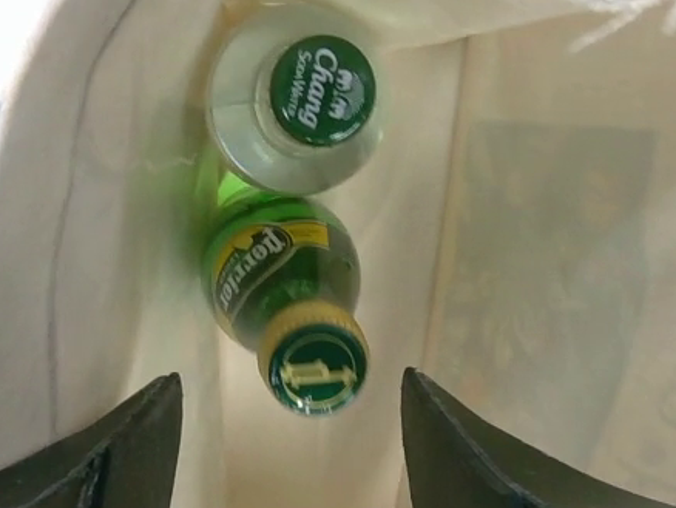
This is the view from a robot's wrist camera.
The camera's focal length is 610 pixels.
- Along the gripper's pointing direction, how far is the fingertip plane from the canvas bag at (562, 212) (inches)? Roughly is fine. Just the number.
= 4
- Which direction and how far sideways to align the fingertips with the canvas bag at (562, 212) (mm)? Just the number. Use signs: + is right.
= 103
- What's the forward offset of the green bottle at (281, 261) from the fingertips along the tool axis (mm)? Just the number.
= 60
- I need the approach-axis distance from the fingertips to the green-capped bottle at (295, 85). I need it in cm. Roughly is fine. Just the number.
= 6
